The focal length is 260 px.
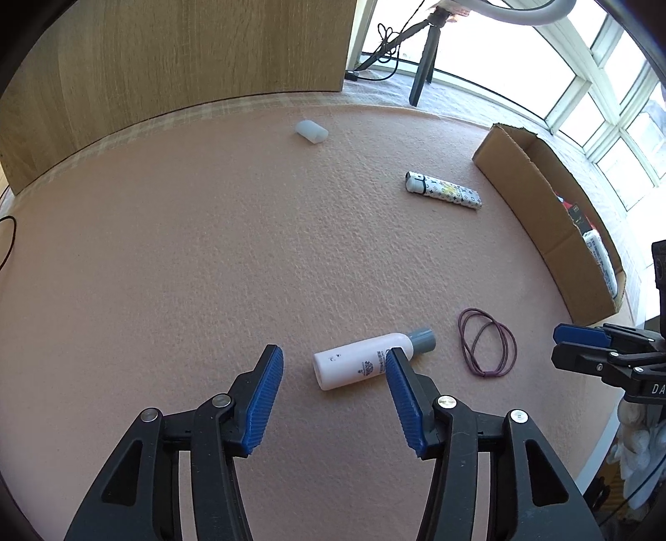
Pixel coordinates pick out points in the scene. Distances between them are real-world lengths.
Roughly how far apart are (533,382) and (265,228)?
0.828 feet

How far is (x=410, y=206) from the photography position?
0.676 ft

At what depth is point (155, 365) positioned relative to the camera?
0.120m

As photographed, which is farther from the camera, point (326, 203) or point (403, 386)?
point (326, 203)

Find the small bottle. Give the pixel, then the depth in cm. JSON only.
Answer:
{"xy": [363, 361], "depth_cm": 12.8}

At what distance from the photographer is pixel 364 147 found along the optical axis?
22.9 cm

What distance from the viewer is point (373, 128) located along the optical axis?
250 millimetres

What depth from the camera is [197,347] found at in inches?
5.16

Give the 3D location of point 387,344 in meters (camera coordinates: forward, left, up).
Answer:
(0.135, -0.029, -0.033)

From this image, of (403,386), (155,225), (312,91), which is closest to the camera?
(403,386)

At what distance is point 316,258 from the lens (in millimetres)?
168

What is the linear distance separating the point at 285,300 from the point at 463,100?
57.1 centimetres

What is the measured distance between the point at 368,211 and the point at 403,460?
0.178m

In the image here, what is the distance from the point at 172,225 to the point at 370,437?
0.194m

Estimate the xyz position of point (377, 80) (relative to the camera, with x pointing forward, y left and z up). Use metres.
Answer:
(0.322, -0.071, 0.339)

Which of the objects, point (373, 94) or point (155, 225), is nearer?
point (155, 225)

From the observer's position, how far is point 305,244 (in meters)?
0.171

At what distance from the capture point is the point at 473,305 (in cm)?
17.8
